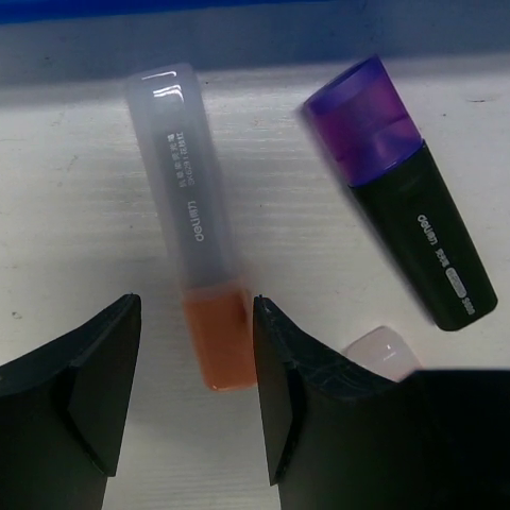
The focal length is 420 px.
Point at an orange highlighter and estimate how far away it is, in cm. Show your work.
Pixel: (165, 96)
Opposite edges: (157, 69), (235, 388)
Size in the image = sqrt((235 - 157)^2 + (388 - 69)^2) = 328 px
Physical size: about 11.7 cm
Distance from the camera = focal length * physical size / size in the image = 420 * 11.7 / 328 = 15.0 cm
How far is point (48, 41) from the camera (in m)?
0.134
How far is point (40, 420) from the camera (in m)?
0.067
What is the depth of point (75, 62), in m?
0.136
